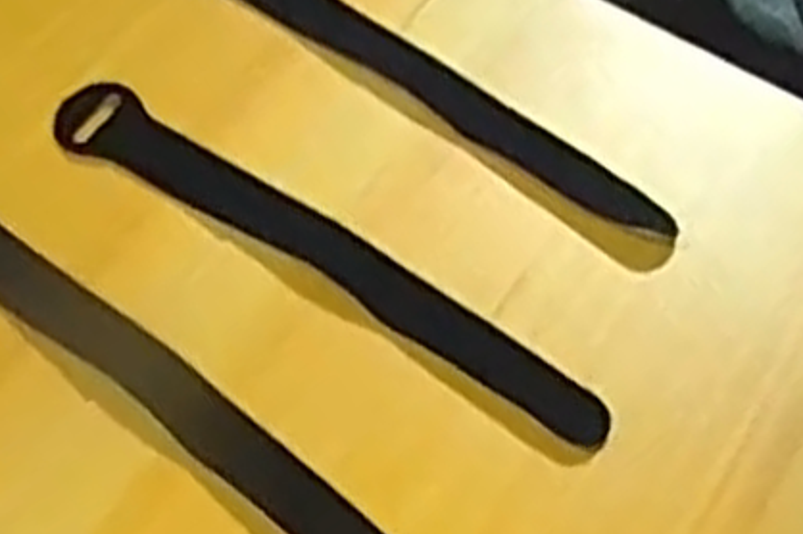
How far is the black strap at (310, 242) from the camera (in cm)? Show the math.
Endpoints: (64, 101), (609, 421)
True size ≈ 18.8 cm
Apparent size = √((609 − 64)² + (421 − 101)²) = 632 px
Focal length ≈ 1350 px
Depth = focal length × true size ÷ apparent size = 1350 × 18.8 ÷ 632 = 40.2 cm
